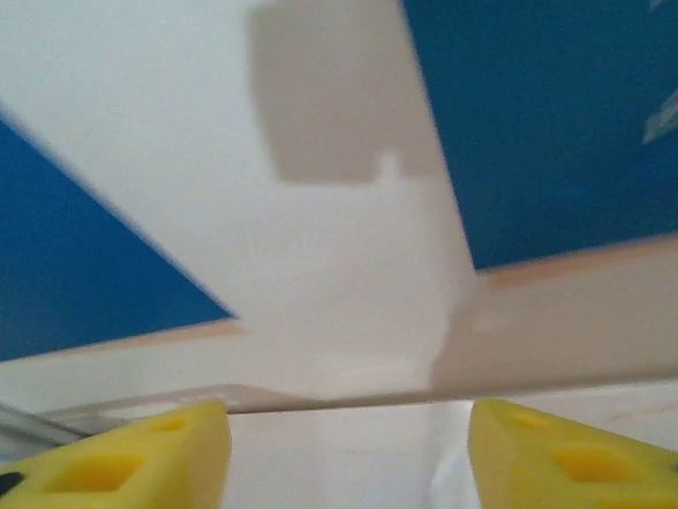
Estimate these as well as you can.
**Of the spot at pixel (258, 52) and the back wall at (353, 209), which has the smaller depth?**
the spot at pixel (258, 52)

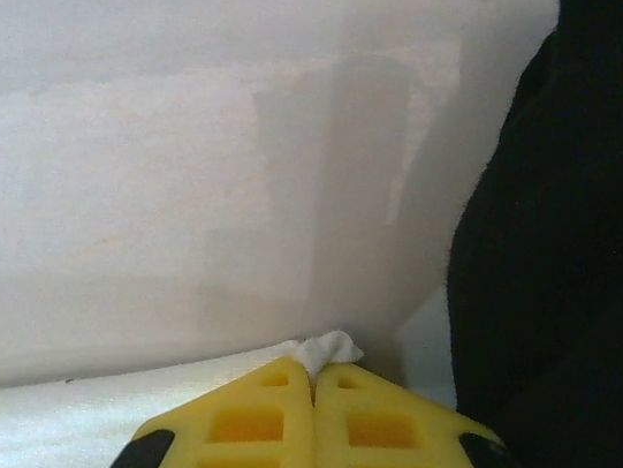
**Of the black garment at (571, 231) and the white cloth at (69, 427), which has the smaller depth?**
the black garment

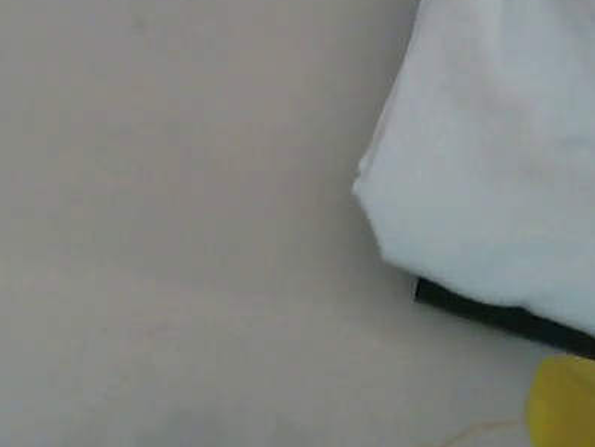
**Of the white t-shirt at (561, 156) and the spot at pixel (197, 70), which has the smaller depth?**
the white t-shirt at (561, 156)

